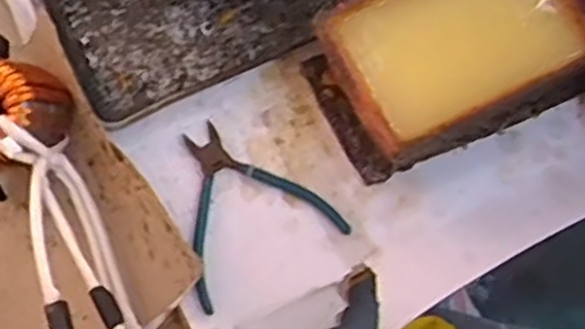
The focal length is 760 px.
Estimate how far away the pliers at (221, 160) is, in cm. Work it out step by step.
Edges: (182, 135), (349, 234)
True size parallel to the image plane: about 15.5 cm
Size in the image = sqrt((349 - 182)^2 + (234 - 135)^2) = 194 px
Distance from the camera = focal length * true size / size in the image = 760 * 15.5 / 194 = 60.7 cm
